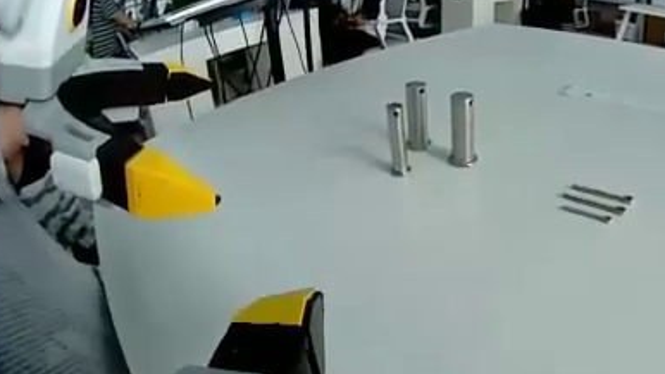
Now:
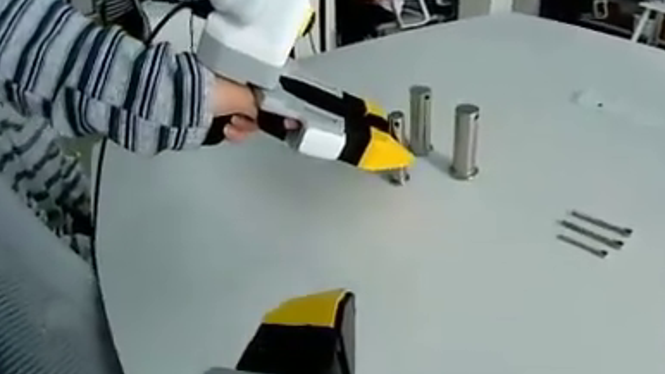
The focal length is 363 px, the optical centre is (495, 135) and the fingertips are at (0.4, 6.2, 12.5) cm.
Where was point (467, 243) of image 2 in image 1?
[472, 221]
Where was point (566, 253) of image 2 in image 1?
[568, 223]
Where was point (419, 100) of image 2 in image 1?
[415, 94]
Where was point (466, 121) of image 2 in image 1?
[461, 108]
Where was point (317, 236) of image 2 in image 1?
[325, 229]
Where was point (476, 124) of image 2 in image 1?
[471, 111]
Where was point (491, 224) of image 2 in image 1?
[494, 202]
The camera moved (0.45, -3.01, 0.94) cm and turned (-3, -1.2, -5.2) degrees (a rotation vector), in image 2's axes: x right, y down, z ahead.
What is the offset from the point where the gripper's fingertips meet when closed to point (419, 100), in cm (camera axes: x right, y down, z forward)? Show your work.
Match in image 1: (415, 94)
Lens distortion: small
Corrected for the turn = (415, 94) rotated by (3, 1.2, 5.2) degrees = (427, 68)
Parallax in y = 68 - 100 = -32 px
Pixels from centre = 68 - 135 = -67 px
Depth = (focal length * move down - pixels from centre * move ahead) / parallax = (363 * (-3.01) - (-67) * 0.94) / (-32) = (-1092.63 - (-62.98)) / (-32) = -1029.65 / (-32) = 32.2 cm
Right of the camera = (x - centre x) * depth / focal length = (419 - 495) * 32.2 / 363 = -6.7 cm
Down from the camera = (y - centre y) * depth / focal length = (100 - 135) * 32.2 / 363 = -3.1 cm
From the fingertips = (right, down, depth) - fingertips = (-6.7, -3.1, 32.2) - (0.4, 6.2, 12.5) = (-7.1, -9.3, 19.7) cm
If I closed now, would that point be between the fingertips? no
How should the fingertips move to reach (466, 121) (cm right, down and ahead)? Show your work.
Match in image 1: (461, 108)
Lens distortion: small
Corrected for the turn = (461, 108) rotated by (3, 1.2, 5.2) degrees = (472, 86)
Parallax in y = 86 - 121 = -35 px
Pixels from centre = 86 - 135 = -49 px
Depth = (focal length * move down - pixels from centre * move ahead) / parallax = (363 * (-3.01) - (-49) * 0.94) / (-35) = (-1092.63 - (-46.06)) / (-35) = -1046.57 / (-35) = 29.9 cm
Right of the camera = (x - centre x) * depth / focal length = (466 - 495) * 29.9 / 363 = -2.4 cm
Down from the camera = (y - centre y) * depth / focal length = (121 - 135) * 29.9 / 363 = -1.2 cm
From the fingertips = (right, down, depth) - fingertips = (-2.4, -1.2, 29.9) - (0.4, 6.2, 12.5) = (-2.8, -7.4, 17.4) cm
If I closed now, would that point be between the fingertips? no
